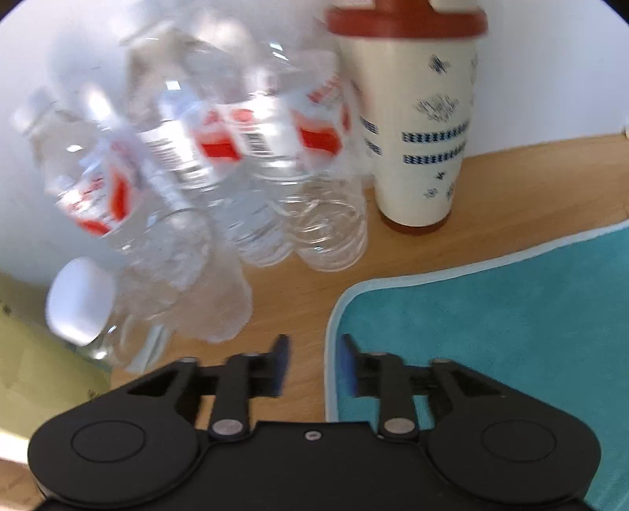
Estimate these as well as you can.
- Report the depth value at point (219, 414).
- Somewhere near 6.3 centimeters.
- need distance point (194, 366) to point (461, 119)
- They're about 18.7 centimeters apart.
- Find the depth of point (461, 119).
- The depth is 14.6 centimeters.
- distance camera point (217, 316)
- Estimated at 21.8 centimeters.
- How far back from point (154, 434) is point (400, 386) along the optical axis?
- Around 2.8 centimeters deeper.
